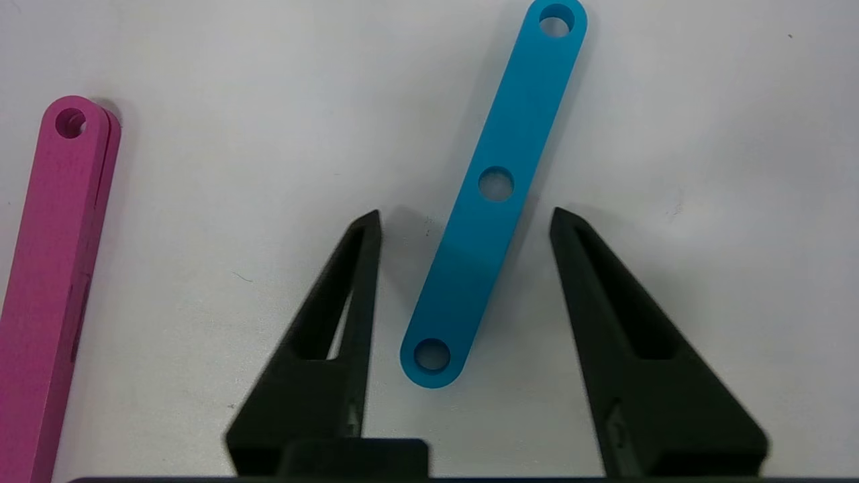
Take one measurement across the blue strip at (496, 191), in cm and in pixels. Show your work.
Physical span ≈ 1.8 cm
Endpoints: (464, 180), (524, 202)
Span in the image = √((524 - 464)² + (202 - 180)²) = 64 px
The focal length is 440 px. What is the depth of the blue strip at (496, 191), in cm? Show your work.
Distance = focal length · physical span / span in the image = 440 · 1.8 / 64 = 12.4 cm
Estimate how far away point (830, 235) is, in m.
0.125
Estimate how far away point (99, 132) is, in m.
0.126
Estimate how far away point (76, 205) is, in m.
0.124
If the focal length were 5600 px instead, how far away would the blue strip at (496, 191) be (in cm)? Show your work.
Distance = focal length · physical span / span in the image = 5600 · 1.8 / 64 = 157.5 cm
